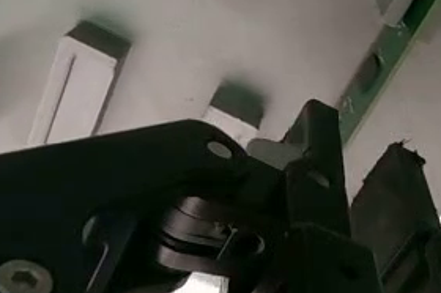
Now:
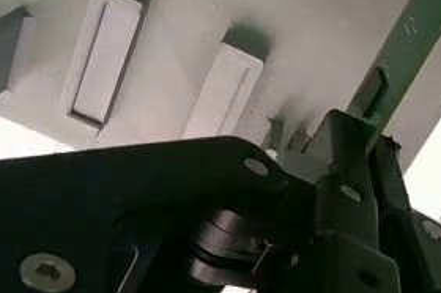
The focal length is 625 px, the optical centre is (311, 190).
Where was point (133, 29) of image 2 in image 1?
[106, 86]
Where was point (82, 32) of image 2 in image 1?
[46, 95]
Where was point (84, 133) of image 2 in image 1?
hidden
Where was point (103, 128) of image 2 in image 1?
hidden
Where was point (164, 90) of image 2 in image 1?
hidden
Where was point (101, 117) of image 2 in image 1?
hidden
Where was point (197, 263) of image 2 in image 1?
on the gripper
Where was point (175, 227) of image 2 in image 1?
on the gripper
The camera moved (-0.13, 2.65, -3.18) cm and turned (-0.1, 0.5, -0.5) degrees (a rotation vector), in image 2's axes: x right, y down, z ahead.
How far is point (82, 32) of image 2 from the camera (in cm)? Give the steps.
In image 1: (46, 95)
Lens distortion: small
Corrected for the turn = (46, 95) rotated by (0.1, -0.5, 0.5) degrees = (40, 91)
Shift in y = 91 − 32 = 59 px
Pixels from centre = 91 − 190 = -99 px
Depth = (focal length × move down − pixels from centre × move ahead) / shift = (625 × 2.65 − (-99) × (-3.18)) / 59 = (1656.25 − 314.82) / 59 = 1341.43 / 59 = 22.7 cm
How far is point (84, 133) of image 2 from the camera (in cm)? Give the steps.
In image 1: hidden, so can't triangulate
Depth ≈ 25.6 cm
